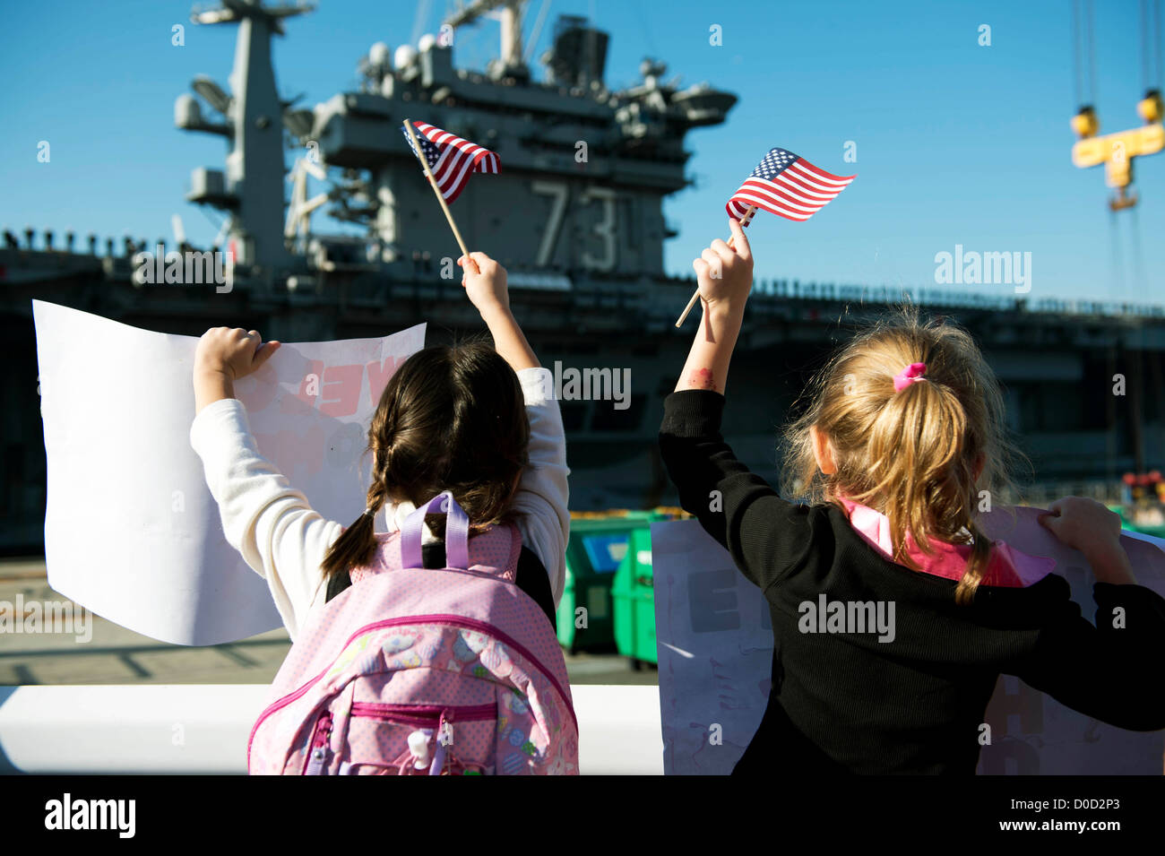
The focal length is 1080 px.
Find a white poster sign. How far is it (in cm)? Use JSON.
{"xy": [159, 475], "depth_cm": 132.6}
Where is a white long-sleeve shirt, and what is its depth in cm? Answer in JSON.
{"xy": [309, 536], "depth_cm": 106.6}
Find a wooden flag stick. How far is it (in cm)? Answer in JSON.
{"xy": [437, 191], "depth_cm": 139.1}
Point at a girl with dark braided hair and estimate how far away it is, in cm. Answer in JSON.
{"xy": [410, 452], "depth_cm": 103.0}
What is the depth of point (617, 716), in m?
1.343
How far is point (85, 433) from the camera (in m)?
1.329
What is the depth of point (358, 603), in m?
0.941
